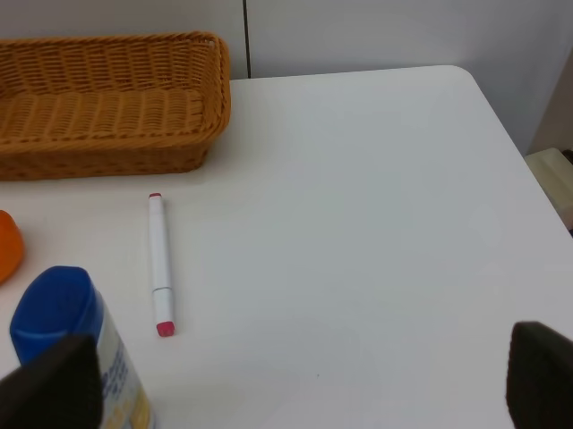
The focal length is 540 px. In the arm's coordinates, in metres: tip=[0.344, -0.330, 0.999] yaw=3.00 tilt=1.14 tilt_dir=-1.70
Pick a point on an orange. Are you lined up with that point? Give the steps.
Orange: pixel (11, 237)
Where the gripper would land if lowered vertically: below the picture
Error right in the picture ≈ -0.220 m
Error up in the picture ≈ 0.232 m
Picture right, in the arm's axes = (cos(yaw), sin(yaw)) = (cos(3.00), sin(3.00)) = (-0.990, 0.141)
Picture up, in the arm's axes = (-sin(yaw), cos(yaw)) = (-0.141, -0.990)
Move = error right × picture right + error up × picture up = -0.220 × (-0.990, 0.141) + 0.232 × (-0.141, -0.990) = (0.185, -0.261) m
Goal = tip + move = (0.344, -0.330) + (0.185, -0.261) = (0.529, -0.591) m
Length of the move = √(0.185² + (-0.261)²) = 0.320 m
Lined up (within 0.02 m)? 0.320 ≥ 0.02, so no
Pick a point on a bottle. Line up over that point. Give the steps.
Bottle: pixel (60, 306)
Where the gripper would land if lowered vertically: below the picture
Error right in the picture ≈ -0.105 m
Error up in the picture ≈ 0.082 m
Picture right, in the arm's axes = (cos(yaw), sin(yaw)) = (cos(3.00), sin(3.00)) = (-0.990, 0.141)
Picture up, in the arm's axes = (-sin(yaw), cos(yaw)) = (-0.141, -0.990)
Move = error right × picture right + error up × picture up = -0.105 × (-0.990, 0.141) + 0.082 × (-0.141, -0.990) = (0.092, -0.096) m
Goal = tip + move = (0.344, -0.330) + (0.092, -0.096) = (0.436, -0.426) m
Length of the move = √(0.092² + (-0.096)²) = 0.133 m
Lined up before the move (within 0.02 m)? 0.133 ≥ 0.02, so no
